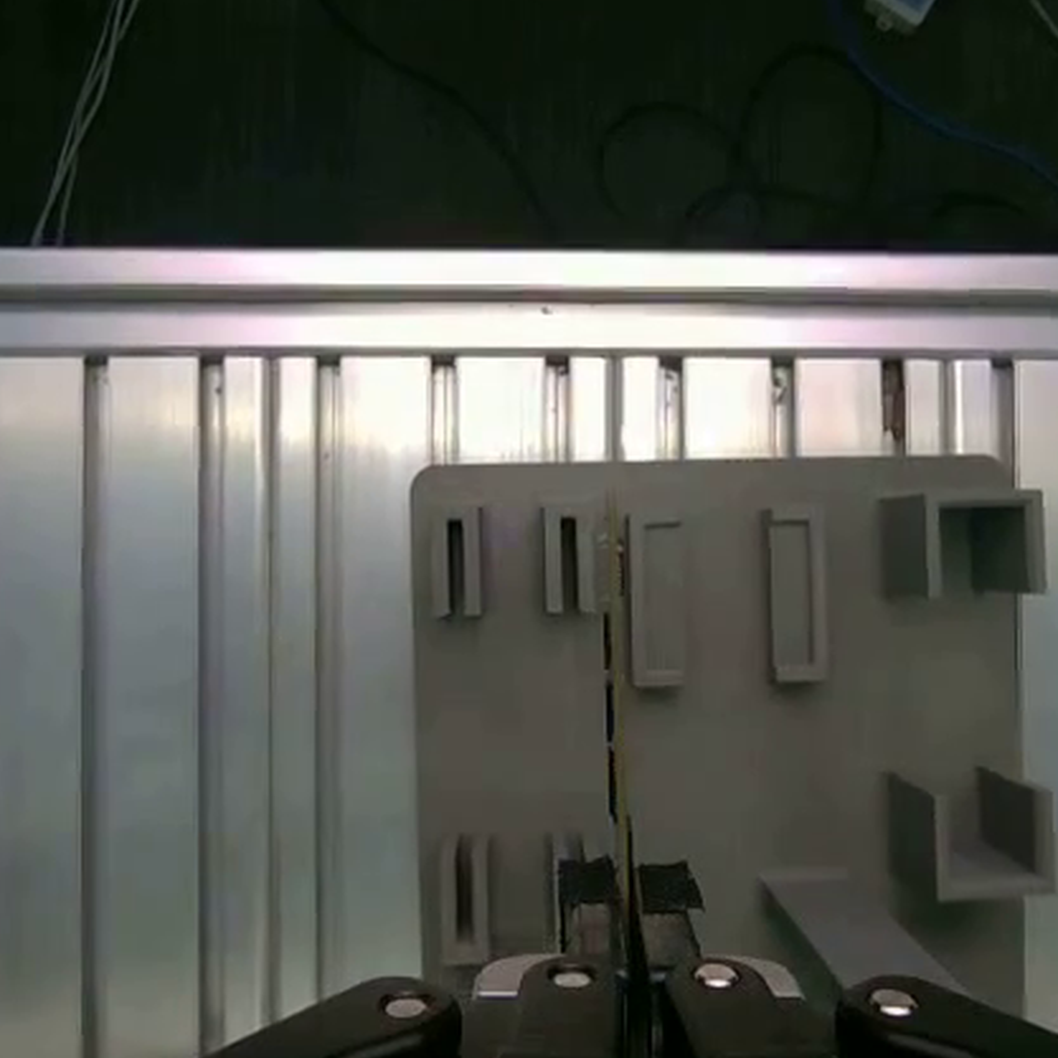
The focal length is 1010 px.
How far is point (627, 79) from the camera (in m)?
1.20
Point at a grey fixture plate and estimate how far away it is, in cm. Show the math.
Location: (797, 683)
Edge pixels: (419, 742), (1018, 730)
Apparent size = √((1018 − 419)² + (742 − 730)²) = 599 px
Actual size ≈ 20.8 cm
Distance = focal length × actual size / apparent size = 1010 × 20.8 / 599 = 35.1 cm
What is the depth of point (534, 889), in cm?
33.8
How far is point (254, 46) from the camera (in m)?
1.19
